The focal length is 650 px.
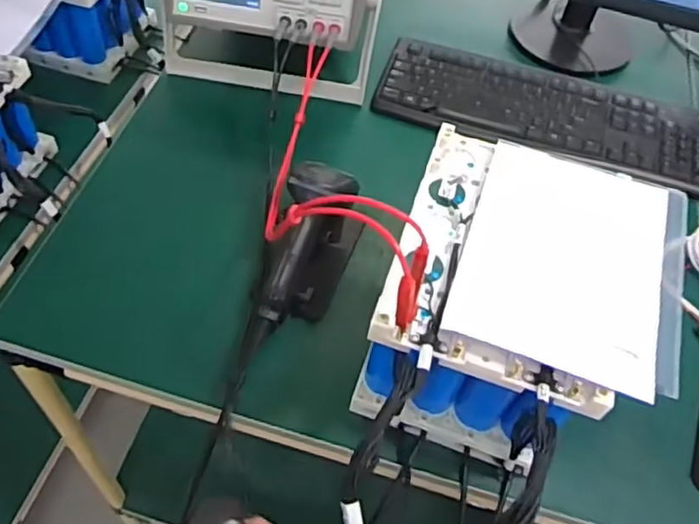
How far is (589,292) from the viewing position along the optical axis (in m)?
0.520

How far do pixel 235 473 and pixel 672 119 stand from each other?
78.6 centimetres

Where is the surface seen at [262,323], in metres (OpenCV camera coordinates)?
(-0.083, 0.058, 0.618)

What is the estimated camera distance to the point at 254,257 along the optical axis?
27.21 inches

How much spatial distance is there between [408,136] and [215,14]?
27.8cm

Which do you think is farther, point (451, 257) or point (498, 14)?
point (498, 14)

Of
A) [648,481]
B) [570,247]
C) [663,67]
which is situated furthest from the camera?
[663,67]

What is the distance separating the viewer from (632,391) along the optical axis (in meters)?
0.467

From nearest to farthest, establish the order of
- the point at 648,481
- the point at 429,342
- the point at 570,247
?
the point at 429,342 < the point at 570,247 < the point at 648,481

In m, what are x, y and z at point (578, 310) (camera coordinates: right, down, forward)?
(0.175, 0.037, 0.510)

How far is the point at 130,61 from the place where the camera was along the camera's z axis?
104.9cm

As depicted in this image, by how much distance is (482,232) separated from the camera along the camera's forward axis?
53.6 cm

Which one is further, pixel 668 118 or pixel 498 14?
pixel 498 14

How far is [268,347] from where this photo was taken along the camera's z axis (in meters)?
0.643

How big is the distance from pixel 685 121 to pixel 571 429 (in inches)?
18.25

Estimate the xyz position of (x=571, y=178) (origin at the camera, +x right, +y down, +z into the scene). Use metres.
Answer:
(0.196, -0.075, 0.585)

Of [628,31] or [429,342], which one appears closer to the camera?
[429,342]

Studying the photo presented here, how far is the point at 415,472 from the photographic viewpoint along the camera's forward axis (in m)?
0.575

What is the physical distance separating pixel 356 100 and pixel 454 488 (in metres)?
0.490

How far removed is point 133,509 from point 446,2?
98.2 cm

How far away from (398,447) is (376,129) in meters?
0.411

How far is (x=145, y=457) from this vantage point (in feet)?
3.724

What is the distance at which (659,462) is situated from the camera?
0.610m
